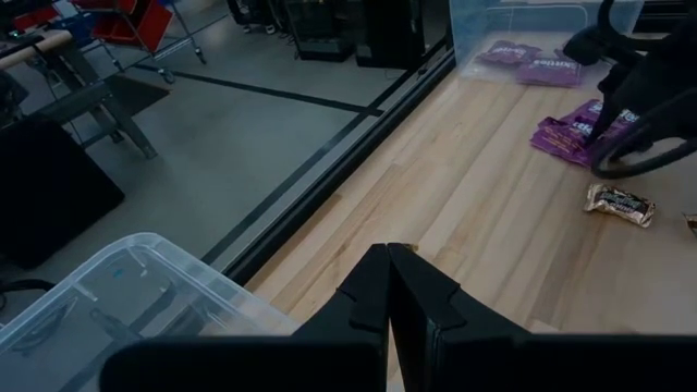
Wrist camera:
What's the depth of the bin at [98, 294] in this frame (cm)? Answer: 22.8
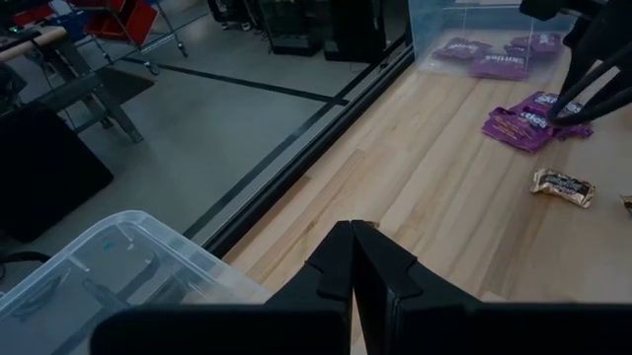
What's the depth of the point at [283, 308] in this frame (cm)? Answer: 3.5
